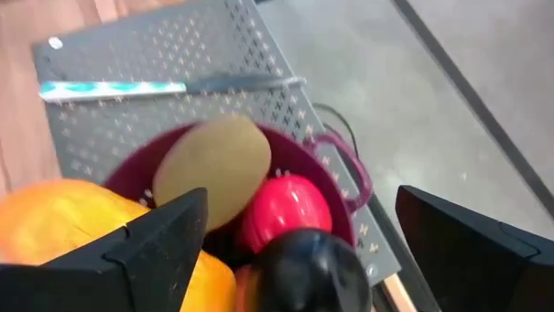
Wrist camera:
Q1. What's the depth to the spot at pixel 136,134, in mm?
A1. approx. 256 mm

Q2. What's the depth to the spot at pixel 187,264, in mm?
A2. approx. 89 mm

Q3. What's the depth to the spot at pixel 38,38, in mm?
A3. approx. 438 mm

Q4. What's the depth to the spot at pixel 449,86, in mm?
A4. approx. 1459 mm

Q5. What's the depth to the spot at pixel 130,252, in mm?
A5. approx. 62 mm

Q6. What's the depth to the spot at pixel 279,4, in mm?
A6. approx. 1577 mm

